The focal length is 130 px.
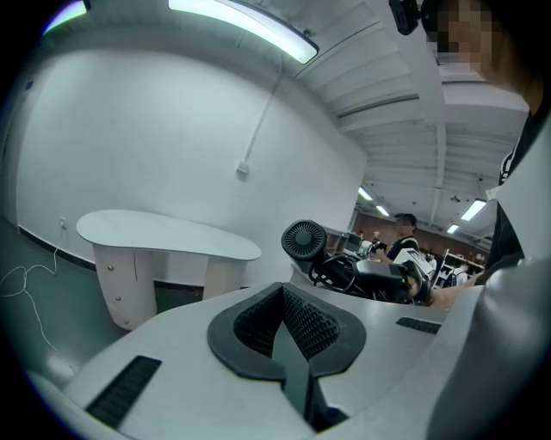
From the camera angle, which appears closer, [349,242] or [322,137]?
[322,137]

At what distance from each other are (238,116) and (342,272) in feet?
4.453

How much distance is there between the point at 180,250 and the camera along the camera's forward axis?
553mm

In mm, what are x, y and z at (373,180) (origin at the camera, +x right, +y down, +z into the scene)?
(2587, -1044, 2970)

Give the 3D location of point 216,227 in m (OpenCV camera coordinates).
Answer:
(-0.555, 0.072, 1.122)

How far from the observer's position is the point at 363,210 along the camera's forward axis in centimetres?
481.5

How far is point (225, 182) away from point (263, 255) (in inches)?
34.58

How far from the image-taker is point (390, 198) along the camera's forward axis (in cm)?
350.4

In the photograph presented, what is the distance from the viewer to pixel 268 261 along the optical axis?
149.5 centimetres

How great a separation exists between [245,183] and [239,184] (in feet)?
0.189

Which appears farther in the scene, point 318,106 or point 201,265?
point 318,106

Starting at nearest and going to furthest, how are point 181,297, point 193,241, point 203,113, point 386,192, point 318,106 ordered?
point 193,241 → point 203,113 → point 181,297 → point 318,106 → point 386,192

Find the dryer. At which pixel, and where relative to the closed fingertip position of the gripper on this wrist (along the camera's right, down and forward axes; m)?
(306, 241), offset (0.040, -0.017, 0.103)

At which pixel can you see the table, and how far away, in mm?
[164, 234], 625 mm

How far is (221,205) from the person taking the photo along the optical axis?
3.627 ft

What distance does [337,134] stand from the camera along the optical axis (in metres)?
1.561

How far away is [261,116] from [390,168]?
9.013 feet

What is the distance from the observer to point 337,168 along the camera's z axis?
5.545ft

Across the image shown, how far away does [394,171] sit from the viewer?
2143mm
